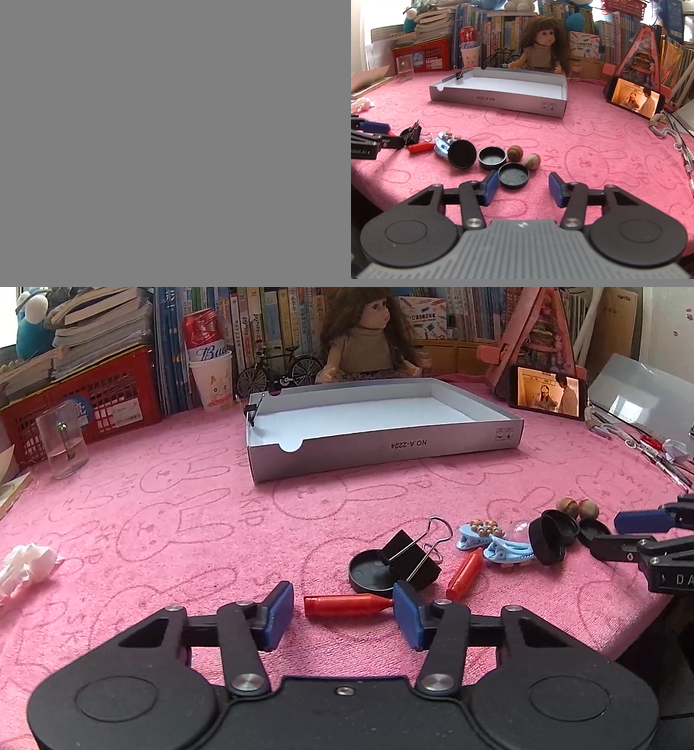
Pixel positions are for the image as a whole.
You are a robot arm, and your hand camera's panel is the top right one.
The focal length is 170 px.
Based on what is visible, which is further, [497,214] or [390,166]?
[390,166]

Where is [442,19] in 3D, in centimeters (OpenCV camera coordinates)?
(-34.0, -50.1, 51.2)

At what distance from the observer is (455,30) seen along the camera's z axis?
560mm

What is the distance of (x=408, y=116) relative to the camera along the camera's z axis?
28.0 cm

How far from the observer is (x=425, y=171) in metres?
0.176

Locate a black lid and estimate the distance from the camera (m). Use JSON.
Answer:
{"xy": [512, 175], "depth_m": 0.181}

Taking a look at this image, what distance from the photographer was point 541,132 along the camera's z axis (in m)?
0.263

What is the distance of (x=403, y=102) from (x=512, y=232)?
434mm

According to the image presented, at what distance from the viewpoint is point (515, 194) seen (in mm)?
163

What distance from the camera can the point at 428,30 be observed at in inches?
21.12

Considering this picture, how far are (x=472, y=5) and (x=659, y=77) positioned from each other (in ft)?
2.439

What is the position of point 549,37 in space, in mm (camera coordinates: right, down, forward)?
(85, -329, 466)

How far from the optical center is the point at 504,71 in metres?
0.499

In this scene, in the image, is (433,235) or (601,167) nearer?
(433,235)

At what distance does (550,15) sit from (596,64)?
0.278 m

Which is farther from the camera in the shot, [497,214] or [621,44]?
[621,44]

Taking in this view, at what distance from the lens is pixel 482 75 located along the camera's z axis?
20.31 inches

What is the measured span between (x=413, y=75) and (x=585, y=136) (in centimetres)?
67.4
